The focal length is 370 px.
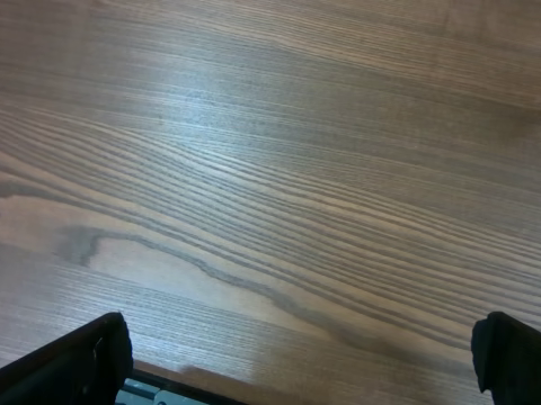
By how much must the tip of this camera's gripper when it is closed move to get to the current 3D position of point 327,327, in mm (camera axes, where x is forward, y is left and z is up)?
(259, -47, -89)

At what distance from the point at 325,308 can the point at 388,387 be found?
0.314ft

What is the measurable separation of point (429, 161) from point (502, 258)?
115 mm

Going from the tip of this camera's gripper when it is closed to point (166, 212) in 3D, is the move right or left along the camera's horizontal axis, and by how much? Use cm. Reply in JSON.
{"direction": "left", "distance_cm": 11.5}

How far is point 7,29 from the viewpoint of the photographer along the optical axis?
43.4 cm

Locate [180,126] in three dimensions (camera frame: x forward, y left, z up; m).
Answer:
(0.392, 0.092, 0.079)

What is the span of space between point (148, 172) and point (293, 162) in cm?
15.3

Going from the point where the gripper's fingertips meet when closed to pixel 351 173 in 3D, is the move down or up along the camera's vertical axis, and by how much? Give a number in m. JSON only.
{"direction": "up", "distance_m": 0.062}

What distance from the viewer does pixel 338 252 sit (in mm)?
356

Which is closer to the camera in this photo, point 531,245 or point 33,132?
point 531,245

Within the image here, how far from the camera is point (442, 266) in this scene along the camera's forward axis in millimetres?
337

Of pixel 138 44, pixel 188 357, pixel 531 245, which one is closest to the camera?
pixel 531 245

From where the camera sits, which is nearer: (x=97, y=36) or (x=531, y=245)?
(x=531, y=245)

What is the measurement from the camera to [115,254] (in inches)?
15.66

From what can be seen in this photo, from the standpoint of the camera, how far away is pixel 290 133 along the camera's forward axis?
0.371 metres

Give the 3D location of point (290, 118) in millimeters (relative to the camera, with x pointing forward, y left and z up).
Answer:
(372, -21, 85)

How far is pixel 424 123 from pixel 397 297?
17.3 cm

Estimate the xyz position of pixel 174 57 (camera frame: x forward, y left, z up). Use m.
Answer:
(0.398, 0.101, 0.153)

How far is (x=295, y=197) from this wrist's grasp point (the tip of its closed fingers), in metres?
0.275

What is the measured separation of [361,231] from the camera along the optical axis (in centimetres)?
35.3

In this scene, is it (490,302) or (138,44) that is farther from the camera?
(138,44)

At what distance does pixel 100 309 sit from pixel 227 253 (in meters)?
0.147

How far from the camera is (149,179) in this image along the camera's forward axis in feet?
1.298

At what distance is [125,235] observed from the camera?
397 millimetres

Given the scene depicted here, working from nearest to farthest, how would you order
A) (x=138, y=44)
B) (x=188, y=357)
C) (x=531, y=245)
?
(x=531, y=245), (x=188, y=357), (x=138, y=44)

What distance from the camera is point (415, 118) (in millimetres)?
349

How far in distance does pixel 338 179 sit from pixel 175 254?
183 millimetres
